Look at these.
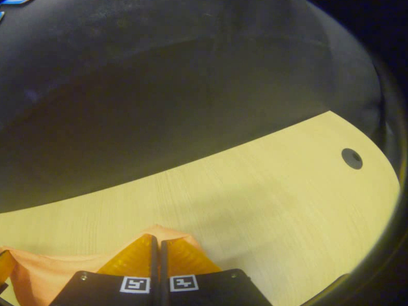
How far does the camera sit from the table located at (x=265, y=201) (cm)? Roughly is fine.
21 cm
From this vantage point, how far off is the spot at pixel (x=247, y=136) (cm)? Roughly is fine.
31 cm
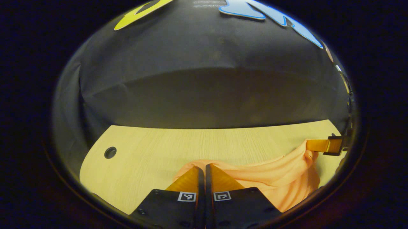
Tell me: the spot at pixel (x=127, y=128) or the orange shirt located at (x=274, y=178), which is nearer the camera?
the orange shirt located at (x=274, y=178)
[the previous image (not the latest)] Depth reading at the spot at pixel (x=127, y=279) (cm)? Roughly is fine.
5 cm
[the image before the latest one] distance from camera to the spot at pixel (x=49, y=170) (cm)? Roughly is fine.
18 cm
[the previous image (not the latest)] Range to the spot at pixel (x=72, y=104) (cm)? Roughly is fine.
14 cm
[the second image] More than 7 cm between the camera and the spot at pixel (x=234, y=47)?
yes
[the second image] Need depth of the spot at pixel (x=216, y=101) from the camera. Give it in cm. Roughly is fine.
25 cm
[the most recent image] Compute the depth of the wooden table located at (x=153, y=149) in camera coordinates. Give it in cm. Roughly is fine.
22 cm
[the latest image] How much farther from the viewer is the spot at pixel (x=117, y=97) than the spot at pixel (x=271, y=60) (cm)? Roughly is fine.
7 cm
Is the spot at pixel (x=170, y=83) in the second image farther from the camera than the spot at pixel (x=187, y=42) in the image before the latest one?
yes
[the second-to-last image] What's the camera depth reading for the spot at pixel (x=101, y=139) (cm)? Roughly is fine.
19 cm
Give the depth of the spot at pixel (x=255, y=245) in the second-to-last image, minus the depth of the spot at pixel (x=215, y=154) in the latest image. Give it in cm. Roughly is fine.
-5 cm
